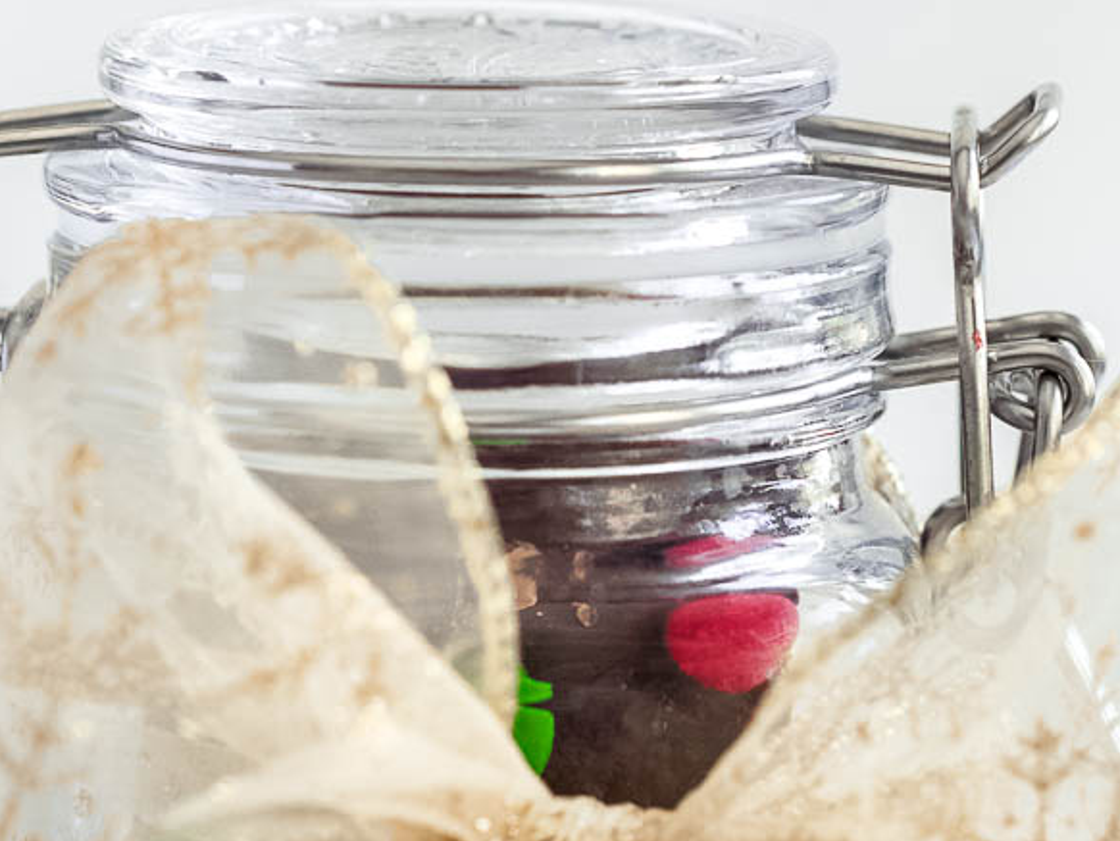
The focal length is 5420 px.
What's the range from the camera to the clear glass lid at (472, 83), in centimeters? 40.7
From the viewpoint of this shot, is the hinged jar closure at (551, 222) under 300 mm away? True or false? False.
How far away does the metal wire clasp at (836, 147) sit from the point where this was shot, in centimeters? 41.3
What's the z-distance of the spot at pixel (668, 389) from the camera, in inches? 16.0
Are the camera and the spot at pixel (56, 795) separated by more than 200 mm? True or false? True.
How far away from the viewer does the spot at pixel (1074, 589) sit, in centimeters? 39.5
